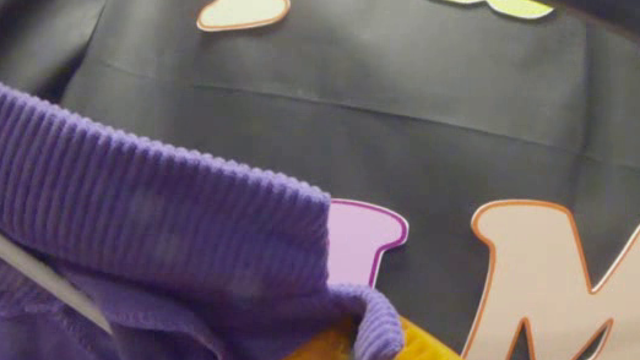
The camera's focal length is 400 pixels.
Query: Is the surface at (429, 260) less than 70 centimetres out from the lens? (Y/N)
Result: Y
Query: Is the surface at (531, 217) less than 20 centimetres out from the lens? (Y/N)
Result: N
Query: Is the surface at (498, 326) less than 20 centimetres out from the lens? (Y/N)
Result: N
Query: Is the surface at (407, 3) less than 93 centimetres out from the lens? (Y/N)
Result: Y
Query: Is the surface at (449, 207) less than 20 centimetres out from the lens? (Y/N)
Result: N
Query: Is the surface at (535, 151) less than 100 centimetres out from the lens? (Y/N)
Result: Y
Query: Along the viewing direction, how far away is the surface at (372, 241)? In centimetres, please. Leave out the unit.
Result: 44.5
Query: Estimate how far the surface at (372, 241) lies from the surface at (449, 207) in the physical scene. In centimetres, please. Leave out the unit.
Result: 10.0
